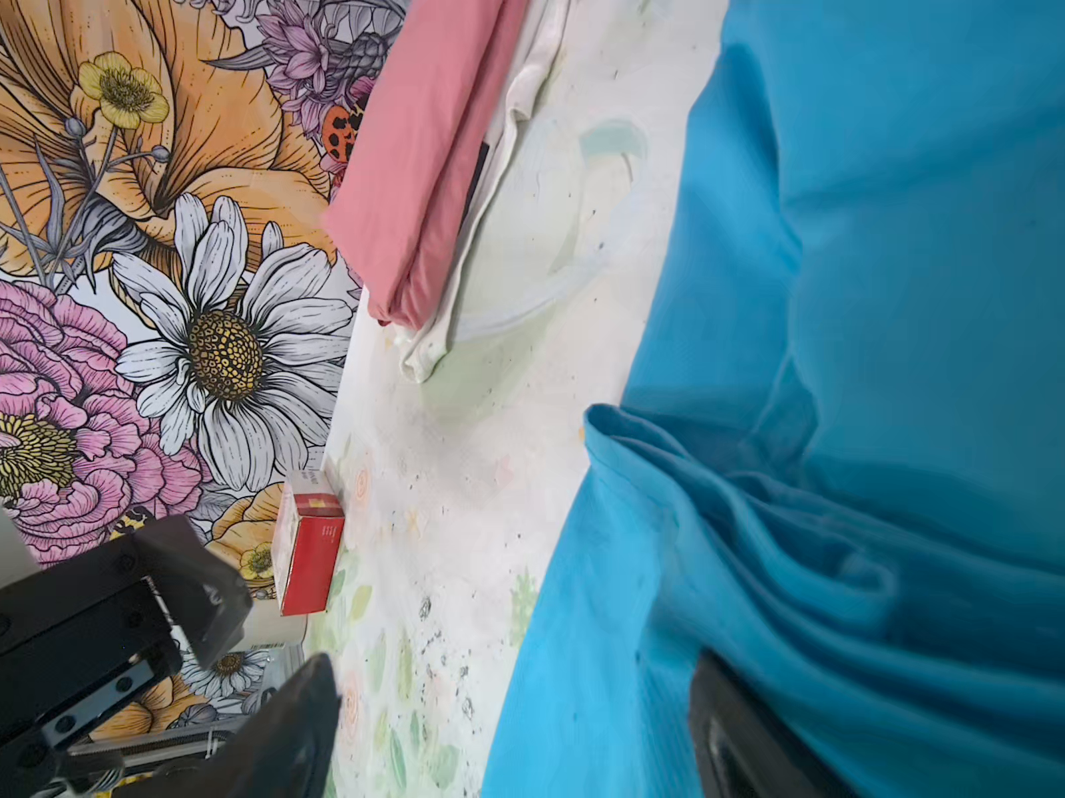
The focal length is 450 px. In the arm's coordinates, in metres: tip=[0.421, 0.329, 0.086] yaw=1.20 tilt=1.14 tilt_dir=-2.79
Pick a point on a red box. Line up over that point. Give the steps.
Red box: pixel (309, 519)
Spot straight below the gripper: (632, 653)
Error right in the image ~ -0.408 m
Error up in the image ~ 0.055 m
Image right, in the arm's axes = (cos(yaw), sin(yaw)) = (cos(1.20), sin(1.20)) = (0.362, 0.932)
Image up, in the arm's axes = (-sin(yaw), cos(yaw)) = (-0.932, 0.362)
Move = error right * image right + error up * image up = -0.408 * (0.362, 0.932) + 0.055 * (-0.932, 0.362) = (-0.199, -0.360) m
Target = tip + move = (0.421, 0.329) + (-0.199, -0.360) = (0.222, -0.031) m
Distance to move = sqrt((-0.199)**2 + (-0.360)**2) = 0.411 m
Lined up already (within 0.02 m)? 0.411 >= 0.02, so no
